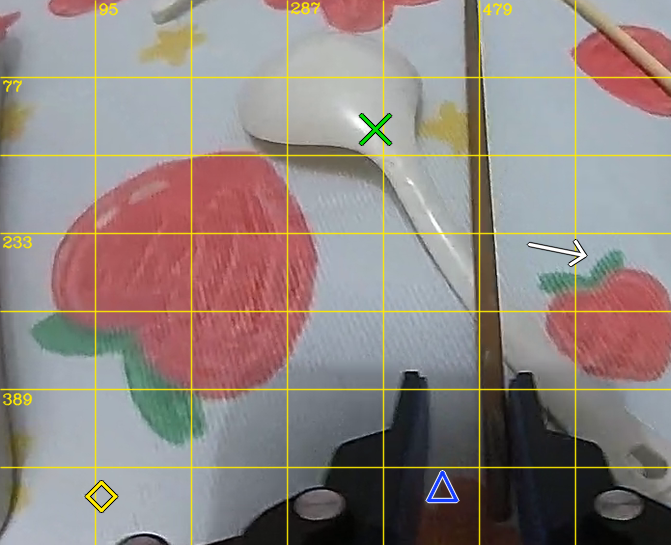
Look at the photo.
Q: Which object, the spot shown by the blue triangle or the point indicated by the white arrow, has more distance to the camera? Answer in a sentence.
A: The point indicated by the white arrow is further away.
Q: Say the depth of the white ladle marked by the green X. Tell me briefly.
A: 15.6 cm or so.
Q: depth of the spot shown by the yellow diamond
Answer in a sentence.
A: Its depth is about 12.7 cm.
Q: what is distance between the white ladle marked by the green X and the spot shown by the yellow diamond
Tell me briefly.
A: About 11.7 cm.
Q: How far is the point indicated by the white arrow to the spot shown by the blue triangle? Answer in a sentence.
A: That's roughly 7.1 cm.
